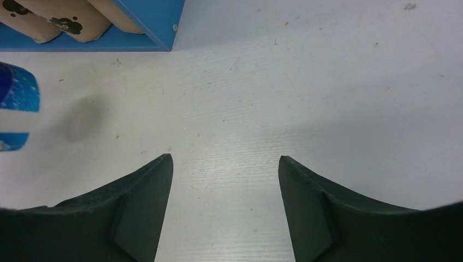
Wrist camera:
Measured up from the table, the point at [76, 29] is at 4.6cm.
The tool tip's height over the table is 12.4cm.
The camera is 26.4cm above the table.
